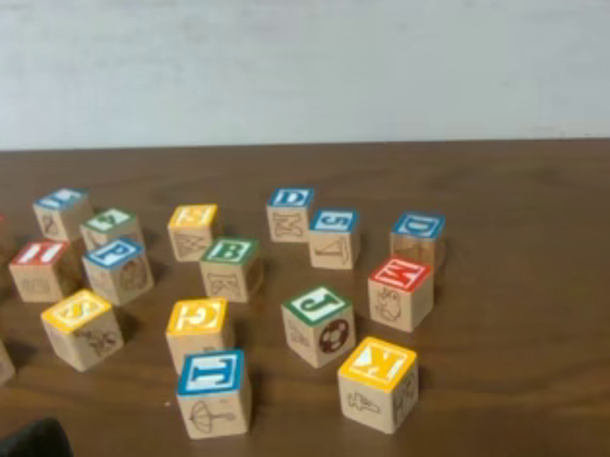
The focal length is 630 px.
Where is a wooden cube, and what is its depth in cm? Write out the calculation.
Position in the image: (213, 384)
Edges: (209, 354), (218, 437)
Span in the image = √((218 - 209)² + (437 - 354)²) = 83 px
Physical span ≈ 4.1 cm
Depth = focal length × physical span / span in the image = 630 × 4.1 / 83 = 31.1 cm
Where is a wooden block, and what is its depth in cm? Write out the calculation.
Position in the image: (316, 312)
Edges: (287, 340), (351, 313)
Span in the image = √((351 - 287)² + (340 - 313)²) = 69 px
Physical span ≈ 4.1 cm
Depth = focal length × physical span / span in the image = 630 × 4.1 / 69 = 37.4 cm
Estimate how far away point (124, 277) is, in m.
0.405
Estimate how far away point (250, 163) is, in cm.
59.4
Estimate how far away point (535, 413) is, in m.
0.317
